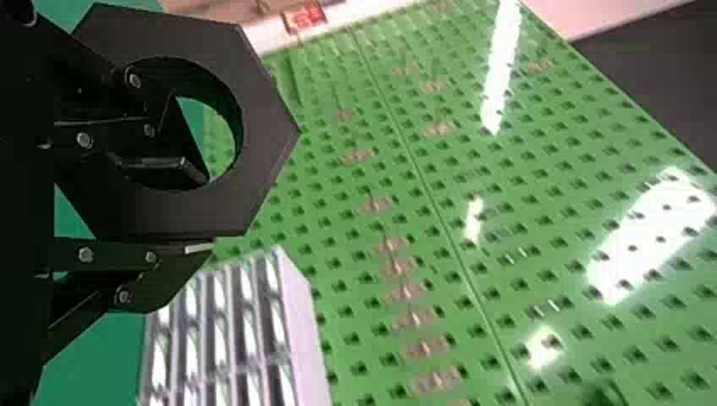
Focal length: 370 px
What is the depth value of pixel (158, 384)? (Unit: cm) Round it. -> 47 cm.
So which is further, pixel (580, 213) or pixel (569, 325)? -> Pixel (580, 213).
How far off is pixel (161, 315) from pixel (300, 312)? (Unit: cm) Round it. -> 20 cm.
